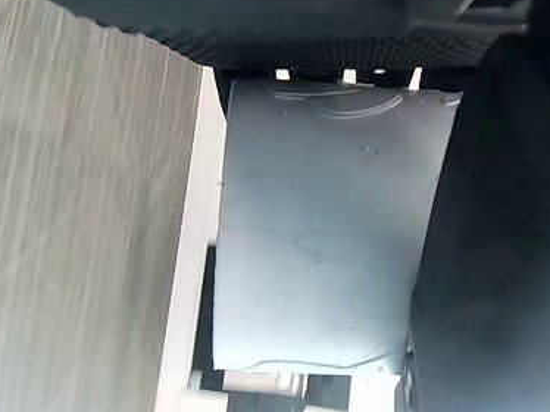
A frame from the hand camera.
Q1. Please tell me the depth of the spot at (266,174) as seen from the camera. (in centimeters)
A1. 8.7

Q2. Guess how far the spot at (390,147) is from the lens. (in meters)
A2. 0.085

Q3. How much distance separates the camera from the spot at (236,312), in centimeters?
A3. 8.7

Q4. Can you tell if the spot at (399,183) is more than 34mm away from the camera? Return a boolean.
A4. True

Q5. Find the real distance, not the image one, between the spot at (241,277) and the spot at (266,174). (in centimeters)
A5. 2.1

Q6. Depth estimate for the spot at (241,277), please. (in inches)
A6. 3.4

